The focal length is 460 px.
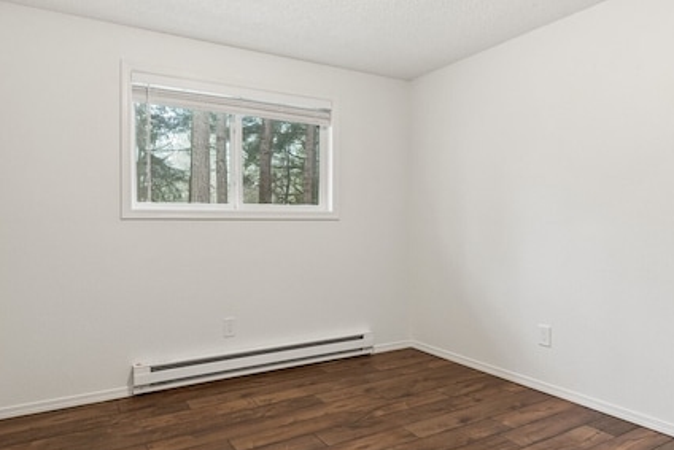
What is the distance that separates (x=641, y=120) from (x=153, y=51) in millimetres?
2961

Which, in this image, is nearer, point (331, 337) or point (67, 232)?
point (67, 232)

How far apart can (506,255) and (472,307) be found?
1.68ft

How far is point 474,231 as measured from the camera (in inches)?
140

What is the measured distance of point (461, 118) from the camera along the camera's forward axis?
366 centimetres

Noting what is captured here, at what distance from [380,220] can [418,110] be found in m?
1.03

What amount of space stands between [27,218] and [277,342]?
1.85 m

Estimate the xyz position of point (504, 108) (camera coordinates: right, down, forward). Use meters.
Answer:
(1.19, -0.83, 3.32)

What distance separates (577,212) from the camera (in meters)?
2.87

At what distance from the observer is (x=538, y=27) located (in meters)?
3.08

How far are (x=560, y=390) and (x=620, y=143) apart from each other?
1.55m

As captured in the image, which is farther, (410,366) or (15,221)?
(410,366)

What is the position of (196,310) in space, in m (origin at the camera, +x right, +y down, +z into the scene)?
(-0.98, 0.59, 3.11)

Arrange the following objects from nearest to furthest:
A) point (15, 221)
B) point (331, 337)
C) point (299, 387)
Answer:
1. point (15, 221)
2. point (299, 387)
3. point (331, 337)

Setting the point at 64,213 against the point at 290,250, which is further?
the point at 290,250

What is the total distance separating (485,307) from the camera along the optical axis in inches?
136

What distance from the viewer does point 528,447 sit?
2.29m

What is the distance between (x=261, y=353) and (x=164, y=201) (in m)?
1.29

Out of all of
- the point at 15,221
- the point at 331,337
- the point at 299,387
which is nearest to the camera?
the point at 15,221

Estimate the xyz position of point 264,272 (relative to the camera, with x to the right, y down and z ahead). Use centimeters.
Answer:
(-55, 36, 340)

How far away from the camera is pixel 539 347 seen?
3084 mm

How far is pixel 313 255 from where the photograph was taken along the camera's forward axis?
143 inches

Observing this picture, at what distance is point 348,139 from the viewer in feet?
12.5
